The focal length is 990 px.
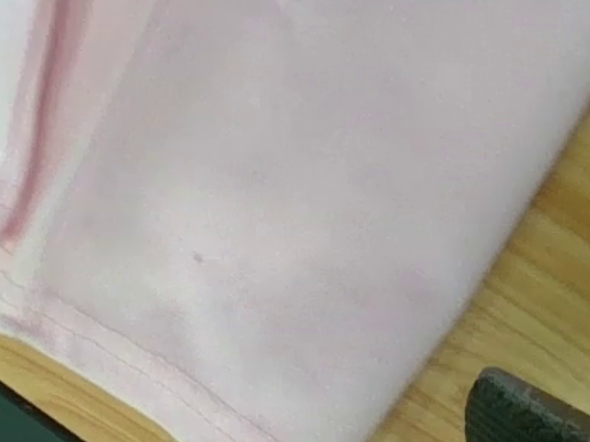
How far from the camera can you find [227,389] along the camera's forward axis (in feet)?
0.857

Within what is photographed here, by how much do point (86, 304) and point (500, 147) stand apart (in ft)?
0.387

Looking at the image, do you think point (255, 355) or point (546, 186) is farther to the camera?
point (255, 355)

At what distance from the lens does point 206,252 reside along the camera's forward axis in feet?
0.842

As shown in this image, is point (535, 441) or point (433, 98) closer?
point (535, 441)

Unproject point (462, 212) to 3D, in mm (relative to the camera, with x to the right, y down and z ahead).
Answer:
(38, -2, 237)

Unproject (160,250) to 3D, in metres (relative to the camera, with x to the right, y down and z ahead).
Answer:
(-0.036, 0.008, 0.260)

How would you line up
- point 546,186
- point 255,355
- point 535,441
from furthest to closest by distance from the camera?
point 255,355
point 546,186
point 535,441

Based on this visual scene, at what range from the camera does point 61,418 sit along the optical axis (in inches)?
10.96

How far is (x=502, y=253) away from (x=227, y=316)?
7.1 cm

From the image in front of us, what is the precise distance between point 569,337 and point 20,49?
6.25 inches

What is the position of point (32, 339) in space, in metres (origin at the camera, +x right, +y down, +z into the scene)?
(-0.076, 0.034, 0.277)

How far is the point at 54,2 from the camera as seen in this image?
25.8 cm

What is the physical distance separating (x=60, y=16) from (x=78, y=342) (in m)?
0.090

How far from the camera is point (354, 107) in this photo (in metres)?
0.240

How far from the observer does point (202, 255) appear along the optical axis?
25.7 cm

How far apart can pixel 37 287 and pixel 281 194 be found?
7.8cm

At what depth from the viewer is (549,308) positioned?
0.234 m

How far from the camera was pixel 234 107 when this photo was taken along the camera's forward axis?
9.79 inches

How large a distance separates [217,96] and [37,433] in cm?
11.3

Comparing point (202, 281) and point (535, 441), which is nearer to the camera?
point (535, 441)

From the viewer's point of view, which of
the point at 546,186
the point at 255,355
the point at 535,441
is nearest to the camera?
the point at 535,441

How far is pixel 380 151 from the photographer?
24.0 centimetres
